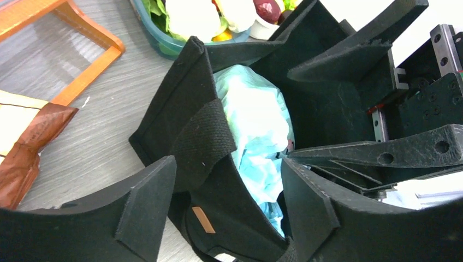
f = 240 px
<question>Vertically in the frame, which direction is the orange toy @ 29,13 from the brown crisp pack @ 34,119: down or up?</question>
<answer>Up</answer>
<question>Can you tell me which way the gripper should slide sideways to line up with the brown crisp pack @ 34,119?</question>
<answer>Left</answer>
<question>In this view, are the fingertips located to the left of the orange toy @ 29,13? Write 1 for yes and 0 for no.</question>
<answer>0</answer>
